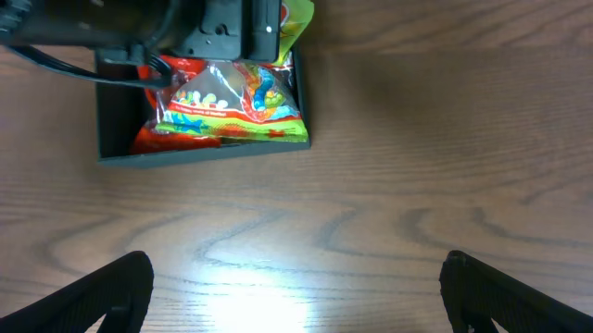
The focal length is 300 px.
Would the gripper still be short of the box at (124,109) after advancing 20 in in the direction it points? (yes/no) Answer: No
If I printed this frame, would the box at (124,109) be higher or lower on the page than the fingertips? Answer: Higher
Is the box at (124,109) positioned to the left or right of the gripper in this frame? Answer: Left
